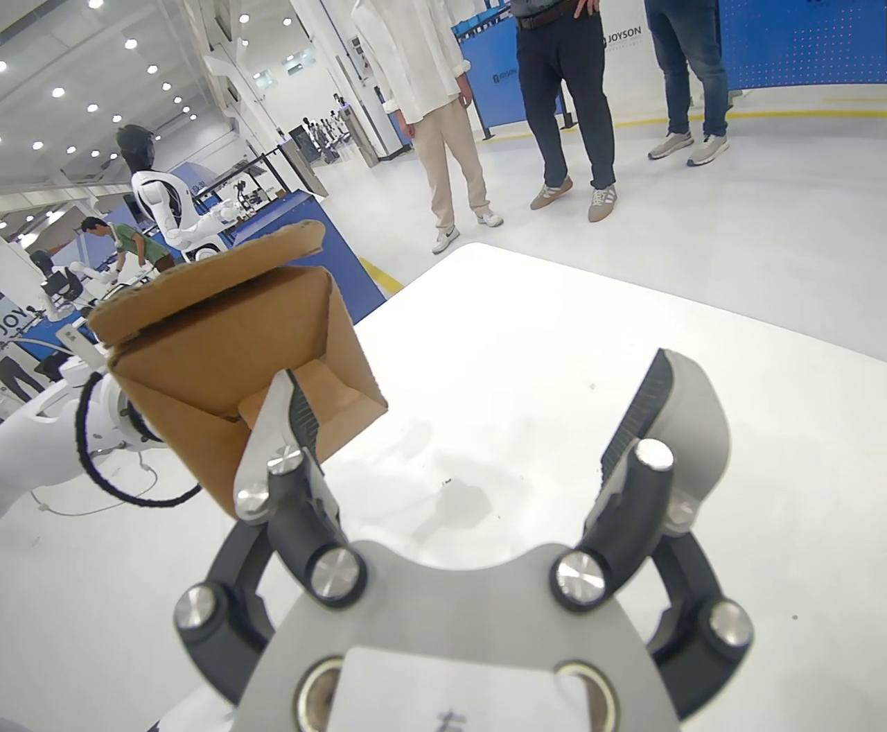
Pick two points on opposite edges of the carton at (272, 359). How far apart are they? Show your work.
Physical span ≈ 8.6 cm
Edges: (147, 420), (351, 321)
Apparent span = √((351 − 147)² + (420 − 321)²) = 227 px
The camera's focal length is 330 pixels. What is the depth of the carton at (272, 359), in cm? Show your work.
Distance from the camera = focal length × physical span ÷ apparent span = 330 × 8.6 ÷ 227 = 12.5 cm
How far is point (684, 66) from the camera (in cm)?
181.6
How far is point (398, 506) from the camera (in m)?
0.392
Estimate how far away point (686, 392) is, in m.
0.078
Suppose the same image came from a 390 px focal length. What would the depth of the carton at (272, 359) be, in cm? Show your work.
Distance from the camera = focal length × physical span ÷ apparent span = 390 × 8.6 ÷ 227 = 14.8 cm
